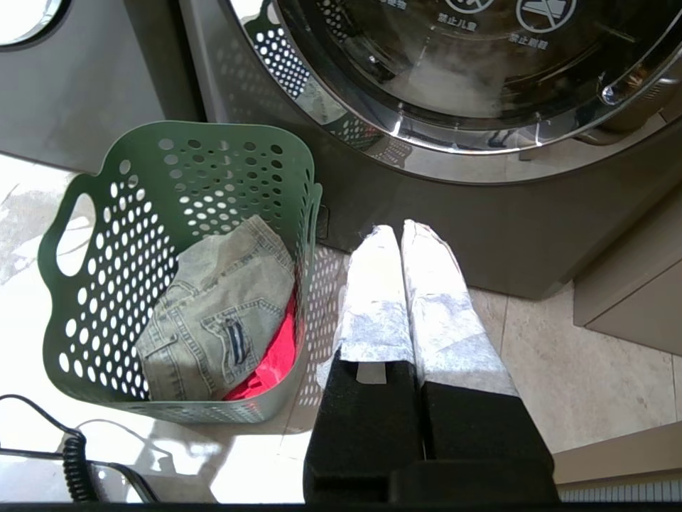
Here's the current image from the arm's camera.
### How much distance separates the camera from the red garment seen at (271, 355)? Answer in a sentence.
It's 69.4 cm away.

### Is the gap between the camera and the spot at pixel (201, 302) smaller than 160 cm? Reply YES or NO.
YES

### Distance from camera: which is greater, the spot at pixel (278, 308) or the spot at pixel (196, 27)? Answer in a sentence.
The spot at pixel (278, 308) is deeper.

